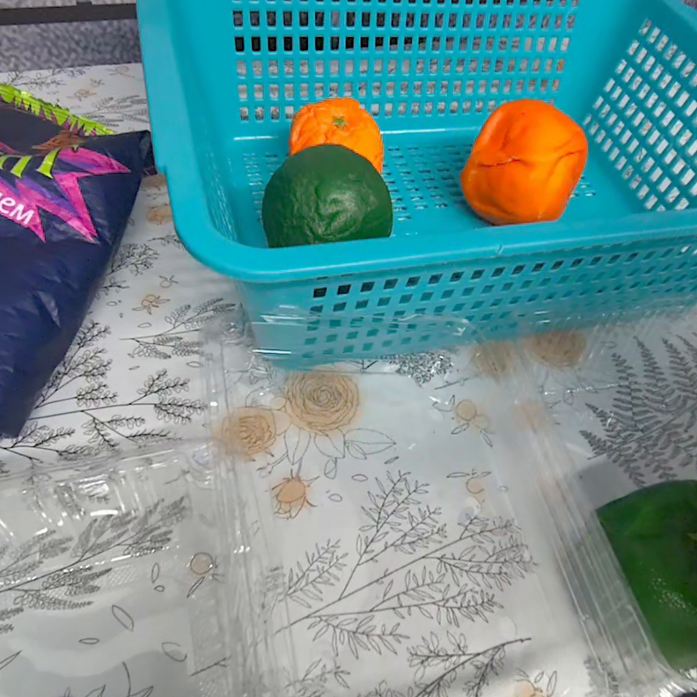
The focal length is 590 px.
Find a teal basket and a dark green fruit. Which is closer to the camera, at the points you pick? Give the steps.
Teal basket: at (427, 33), depth ≈ 40.1 cm
Dark green fruit: at (327, 195), depth ≈ 29.4 cm
Depths: 29.4 < 40.1
Closer to the camera: dark green fruit
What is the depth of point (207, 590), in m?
0.25
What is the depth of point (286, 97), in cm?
39.8
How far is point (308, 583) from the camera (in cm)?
25.4
